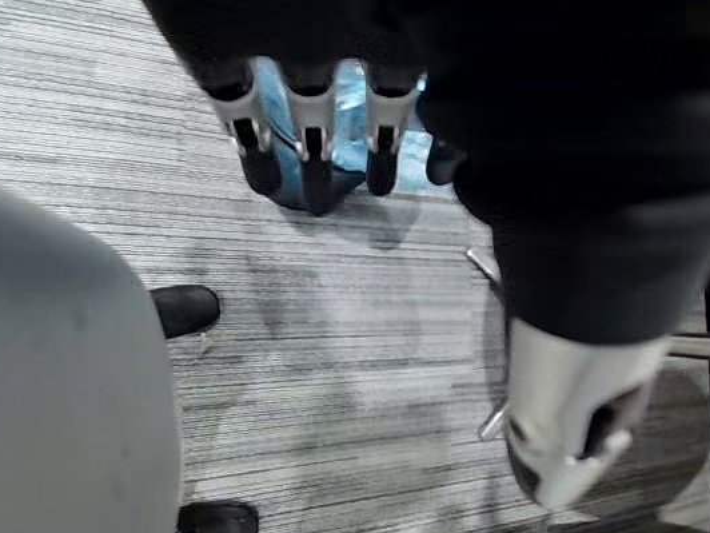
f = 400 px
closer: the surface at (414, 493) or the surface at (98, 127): the surface at (98, 127)
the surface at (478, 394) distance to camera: 67 cm
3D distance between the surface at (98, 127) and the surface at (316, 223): 31 cm
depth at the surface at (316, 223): 61 cm
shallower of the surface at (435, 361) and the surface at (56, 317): the surface at (56, 317)
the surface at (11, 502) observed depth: 12 cm
